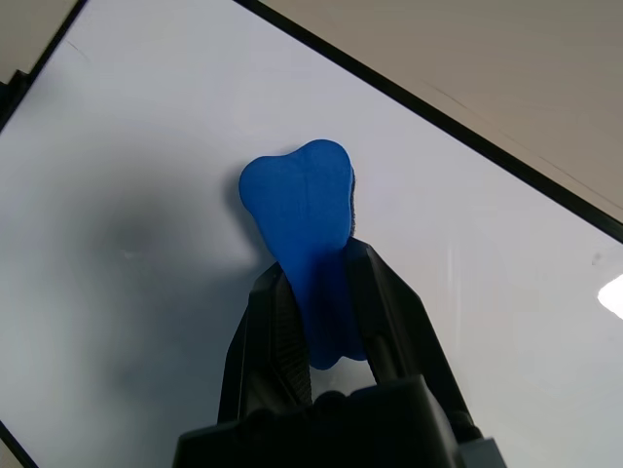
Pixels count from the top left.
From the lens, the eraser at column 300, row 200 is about 13 cm away.
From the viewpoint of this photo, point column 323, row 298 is 13 cm away.
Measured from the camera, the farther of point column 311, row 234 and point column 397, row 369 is point column 311, row 234.
